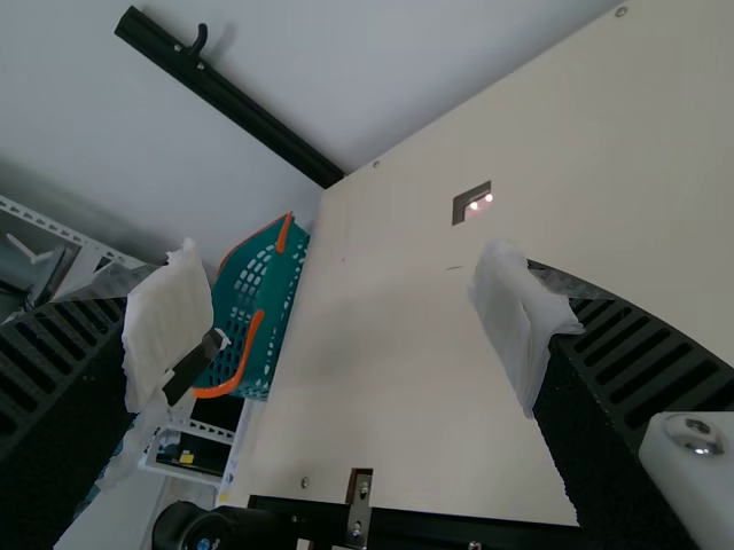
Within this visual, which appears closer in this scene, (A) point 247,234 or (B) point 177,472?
(A) point 247,234

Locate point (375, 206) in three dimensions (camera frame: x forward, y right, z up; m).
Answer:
(0.787, 0.013, 0.119)

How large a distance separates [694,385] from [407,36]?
0.74 metres

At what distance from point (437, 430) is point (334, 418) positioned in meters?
0.18

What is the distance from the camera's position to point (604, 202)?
45.6cm

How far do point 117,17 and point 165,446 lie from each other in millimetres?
1396

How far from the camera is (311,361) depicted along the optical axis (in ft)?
2.33

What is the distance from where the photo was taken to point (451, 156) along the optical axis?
0.69 metres

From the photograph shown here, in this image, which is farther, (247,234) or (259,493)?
(247,234)

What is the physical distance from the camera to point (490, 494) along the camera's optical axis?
15.96 inches

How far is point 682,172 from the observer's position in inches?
16.17

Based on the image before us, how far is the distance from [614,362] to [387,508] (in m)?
0.47

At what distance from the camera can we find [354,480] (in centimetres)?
53.4

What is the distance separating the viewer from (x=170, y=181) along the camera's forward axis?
1.11 m

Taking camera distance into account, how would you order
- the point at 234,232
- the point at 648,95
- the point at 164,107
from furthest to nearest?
the point at 234,232
the point at 164,107
the point at 648,95

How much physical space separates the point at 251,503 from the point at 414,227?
0.47 m

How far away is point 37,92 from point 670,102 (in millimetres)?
1122

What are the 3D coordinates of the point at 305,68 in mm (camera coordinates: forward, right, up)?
(779, -109, 360)

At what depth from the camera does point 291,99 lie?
83.7 cm

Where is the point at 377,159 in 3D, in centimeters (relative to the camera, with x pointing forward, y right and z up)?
(86.2, 1.9, 22.0)

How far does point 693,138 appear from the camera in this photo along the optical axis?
418 mm

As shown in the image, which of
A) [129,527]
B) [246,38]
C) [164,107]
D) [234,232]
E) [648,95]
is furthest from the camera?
[129,527]

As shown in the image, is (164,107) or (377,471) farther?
(164,107)
